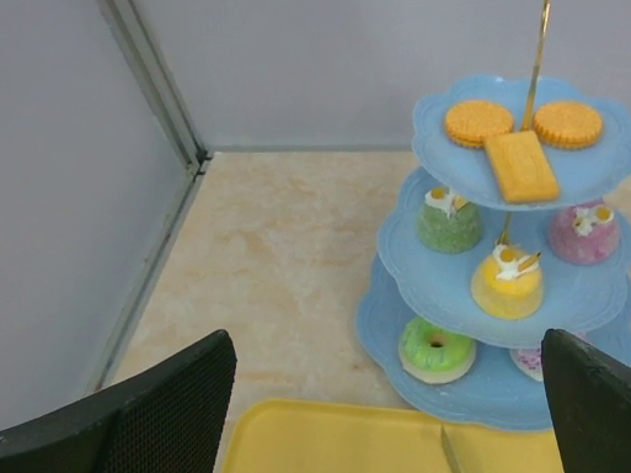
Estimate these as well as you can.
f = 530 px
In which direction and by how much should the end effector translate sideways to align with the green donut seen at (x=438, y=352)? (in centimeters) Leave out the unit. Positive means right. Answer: +4.4
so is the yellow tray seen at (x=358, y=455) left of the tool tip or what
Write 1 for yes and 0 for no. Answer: 1
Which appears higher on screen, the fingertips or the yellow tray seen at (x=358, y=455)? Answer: the fingertips
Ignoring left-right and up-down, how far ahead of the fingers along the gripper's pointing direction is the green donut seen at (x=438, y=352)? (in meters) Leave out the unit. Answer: 0.165
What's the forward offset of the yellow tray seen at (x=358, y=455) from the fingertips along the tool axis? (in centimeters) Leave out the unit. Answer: 9.1
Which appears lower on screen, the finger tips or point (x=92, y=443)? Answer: point (x=92, y=443)
